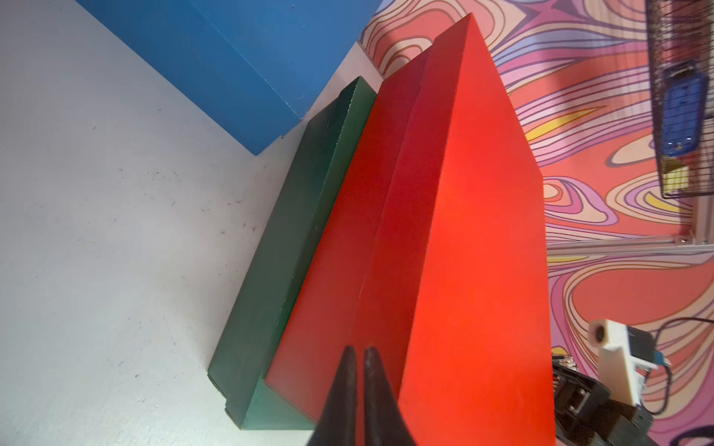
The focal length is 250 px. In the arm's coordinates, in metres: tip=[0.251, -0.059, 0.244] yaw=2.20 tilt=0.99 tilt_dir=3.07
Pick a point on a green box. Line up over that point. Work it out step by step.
Green box: pixel (256, 409)
Going straight down, the gripper lands at: (199, 311)
Error right in the picture ≈ 0.015 m
Error up in the picture ≈ -0.053 m
Picture right, in the arm's axes = (cos(yaw), sin(yaw)) = (cos(2.20), sin(2.20)) = (-0.589, 0.808)
Picture up, in the arm's axes = (-sin(yaw), cos(yaw)) = (-0.808, -0.589)
Move = error right × picture right + error up × picture up = 0.015 × (-0.589, 0.808) + (-0.053) × (-0.808, -0.589) = (0.034, 0.043) m
New position = tip + move = (0.251, -0.059) + (0.034, 0.043) = (0.285, -0.016) m
Length of the move = √(0.034² + 0.043²) = 0.055 m
Already lined up (within 0.02 m)? 0.055 ≥ 0.02, so no
